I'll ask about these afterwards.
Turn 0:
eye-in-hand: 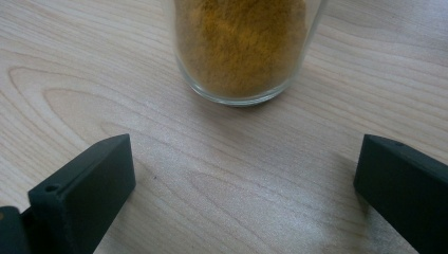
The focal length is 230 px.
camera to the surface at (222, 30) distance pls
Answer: 5.9 cm
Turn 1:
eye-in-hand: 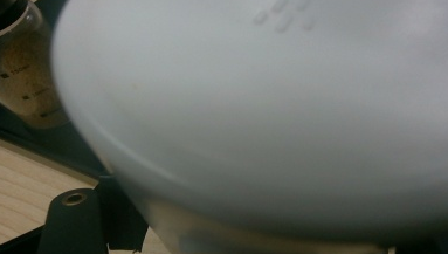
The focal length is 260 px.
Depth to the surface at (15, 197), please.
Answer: 16.0 cm
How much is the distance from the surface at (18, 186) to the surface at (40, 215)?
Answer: 2.9 cm
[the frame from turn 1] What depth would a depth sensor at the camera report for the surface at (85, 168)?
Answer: 17.4 cm
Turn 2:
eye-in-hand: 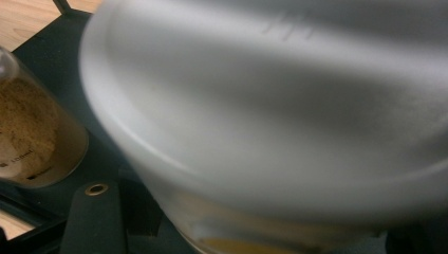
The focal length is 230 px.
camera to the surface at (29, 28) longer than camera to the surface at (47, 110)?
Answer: yep
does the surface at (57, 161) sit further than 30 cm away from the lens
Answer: nope
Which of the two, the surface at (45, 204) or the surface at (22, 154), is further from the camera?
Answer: the surface at (45, 204)
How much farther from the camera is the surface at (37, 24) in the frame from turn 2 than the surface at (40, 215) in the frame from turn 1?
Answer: 11.0 cm
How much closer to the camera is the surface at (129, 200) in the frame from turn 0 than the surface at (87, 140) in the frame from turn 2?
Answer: 10.5 cm
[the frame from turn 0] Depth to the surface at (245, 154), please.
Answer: 8.3 cm
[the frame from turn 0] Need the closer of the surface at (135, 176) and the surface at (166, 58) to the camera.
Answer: the surface at (135, 176)
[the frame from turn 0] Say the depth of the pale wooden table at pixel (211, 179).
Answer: 7.9 cm
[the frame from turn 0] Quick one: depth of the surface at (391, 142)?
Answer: 6.2 cm
